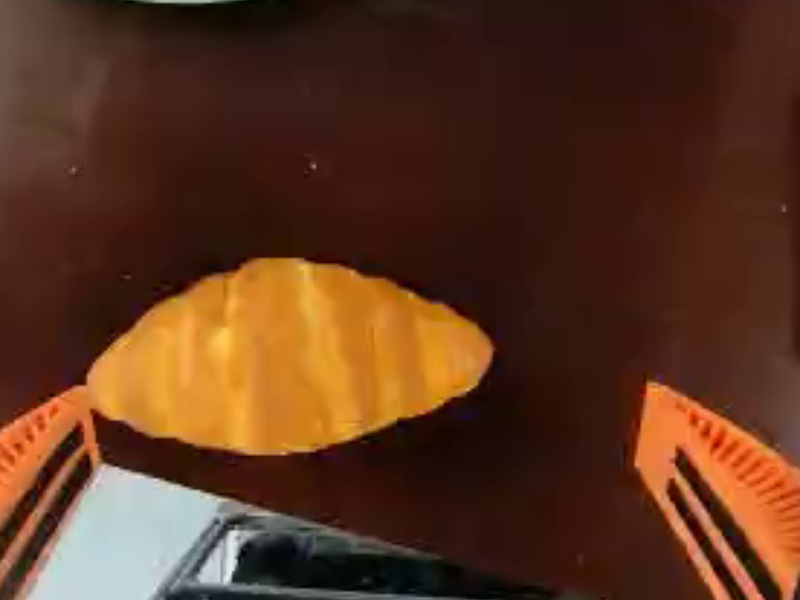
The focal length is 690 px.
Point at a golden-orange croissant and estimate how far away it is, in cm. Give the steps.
Location: (276, 357)
Endpoints: (100, 356), (488, 356)
Size in the image = 488 − 100 = 388 px
Physical size ≈ 13.6 cm
Depth = focal length × physical size / size in the image = 690 × 13.6 / 388 = 24.2 cm
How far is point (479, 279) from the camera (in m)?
0.266
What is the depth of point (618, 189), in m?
0.266
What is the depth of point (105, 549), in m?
0.998
